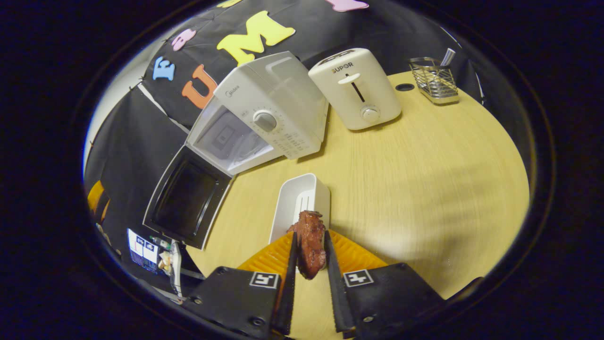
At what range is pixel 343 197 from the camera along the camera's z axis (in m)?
0.220

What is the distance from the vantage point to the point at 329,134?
0.342 metres

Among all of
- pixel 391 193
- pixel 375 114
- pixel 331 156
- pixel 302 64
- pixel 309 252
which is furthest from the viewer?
pixel 302 64

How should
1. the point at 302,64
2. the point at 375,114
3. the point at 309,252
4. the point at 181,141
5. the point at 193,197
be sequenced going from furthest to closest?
the point at 181,141
the point at 193,197
the point at 302,64
the point at 375,114
the point at 309,252

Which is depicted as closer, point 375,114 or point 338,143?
point 375,114

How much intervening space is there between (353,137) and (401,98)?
18.4 centimetres

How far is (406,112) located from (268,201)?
372mm

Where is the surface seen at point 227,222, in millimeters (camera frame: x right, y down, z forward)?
(-224, 162, 385)

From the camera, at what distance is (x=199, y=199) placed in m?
0.425

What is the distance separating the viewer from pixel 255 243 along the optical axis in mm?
268

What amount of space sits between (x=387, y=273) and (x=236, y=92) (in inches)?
11.65

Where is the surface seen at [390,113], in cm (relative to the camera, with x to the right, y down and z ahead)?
(15.6, -12.5, 22.1)

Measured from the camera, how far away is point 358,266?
0.262ft

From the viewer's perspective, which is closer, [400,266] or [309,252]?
[400,266]

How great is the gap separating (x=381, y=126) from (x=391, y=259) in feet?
0.849

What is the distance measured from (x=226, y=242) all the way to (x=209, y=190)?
8.86 inches

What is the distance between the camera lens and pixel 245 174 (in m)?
0.497

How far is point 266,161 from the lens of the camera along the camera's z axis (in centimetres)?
40.9

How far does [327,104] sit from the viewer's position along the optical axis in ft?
1.285

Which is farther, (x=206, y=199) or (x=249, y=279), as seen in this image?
(x=206, y=199)

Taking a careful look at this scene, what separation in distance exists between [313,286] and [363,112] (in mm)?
319

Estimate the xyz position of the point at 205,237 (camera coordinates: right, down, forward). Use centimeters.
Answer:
(-34.7, 25.4, 40.4)

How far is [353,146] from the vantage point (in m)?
0.275
